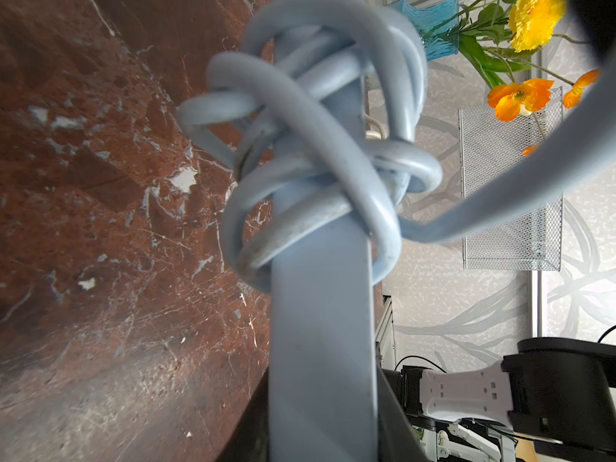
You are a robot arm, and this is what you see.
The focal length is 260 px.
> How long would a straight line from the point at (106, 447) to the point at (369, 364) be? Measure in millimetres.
Around 156 mm.
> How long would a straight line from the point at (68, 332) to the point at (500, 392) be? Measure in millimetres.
Around 386 mm.
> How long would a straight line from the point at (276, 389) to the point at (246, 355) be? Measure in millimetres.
Around 183 mm.
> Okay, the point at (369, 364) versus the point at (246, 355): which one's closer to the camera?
The point at (369, 364).
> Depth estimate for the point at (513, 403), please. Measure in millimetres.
Around 262 mm.
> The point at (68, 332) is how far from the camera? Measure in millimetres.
Around 126 mm.
